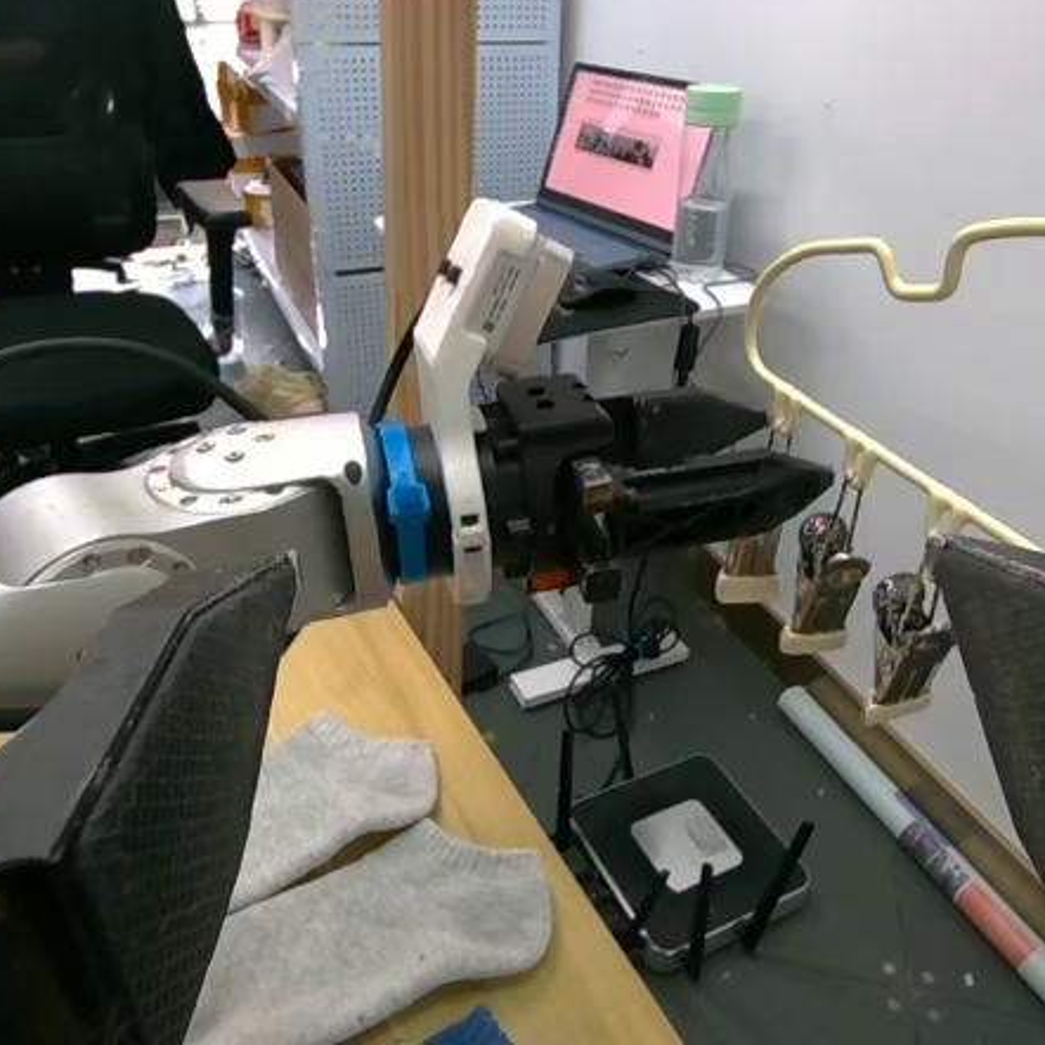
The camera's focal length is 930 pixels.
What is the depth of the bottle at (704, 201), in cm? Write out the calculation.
True size ≈ 25.9 cm
Opposite edges: (697, 282), (715, 87)
Size in pixels = √((715 − 697)² + (282 − 87)²) = 196 px
Depth = focal length × true size ÷ size in pixels = 930 × 25.9 ÷ 196 = 122.9 cm
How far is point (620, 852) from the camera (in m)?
1.122
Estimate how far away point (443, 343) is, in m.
0.264
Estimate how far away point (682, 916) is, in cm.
106.2
